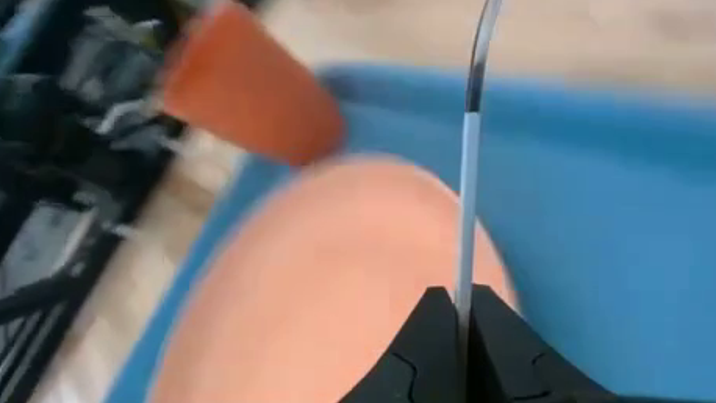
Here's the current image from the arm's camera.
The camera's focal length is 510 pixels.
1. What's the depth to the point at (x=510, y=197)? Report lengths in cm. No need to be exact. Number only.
26
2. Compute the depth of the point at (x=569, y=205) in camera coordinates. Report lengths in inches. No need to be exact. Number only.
9
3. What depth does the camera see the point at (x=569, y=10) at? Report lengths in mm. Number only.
297
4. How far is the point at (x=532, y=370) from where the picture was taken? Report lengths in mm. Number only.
66
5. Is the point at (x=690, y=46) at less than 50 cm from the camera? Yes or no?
Yes
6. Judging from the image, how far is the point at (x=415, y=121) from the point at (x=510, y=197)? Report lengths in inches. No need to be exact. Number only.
4
